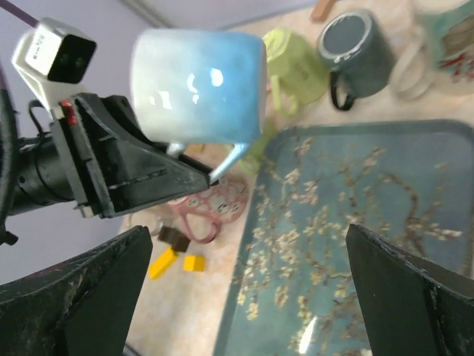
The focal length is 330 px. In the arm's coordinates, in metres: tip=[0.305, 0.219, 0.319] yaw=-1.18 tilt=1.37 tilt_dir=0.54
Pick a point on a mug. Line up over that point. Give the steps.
Mug: pixel (199, 76)
Where the gripper would land: (410, 300)
Offset right in the picture ≈ -0.042 m
Offset up in the picture ≈ 0.116 m
Picture right, in the arm's axes = (cos(yaw), sin(yaw)) = (cos(-1.18), sin(-1.18)) = (0.381, -0.925)
Picture up, in the arm's axes = (-sin(yaw), cos(yaw)) = (0.925, 0.381)
Move = offset right × picture right + offset up × picture up = -0.042 × (0.381, -0.925) + 0.116 × (0.925, 0.381) = (0.091, 0.083) m
New position = tip + move = (0.305, 0.219) + (0.091, 0.083) = (0.396, 0.302) m
Distance to move = √(0.091² + 0.083²) = 0.123 m
Already lined up (within 0.02 m)? 0.123 ≥ 0.02, so no
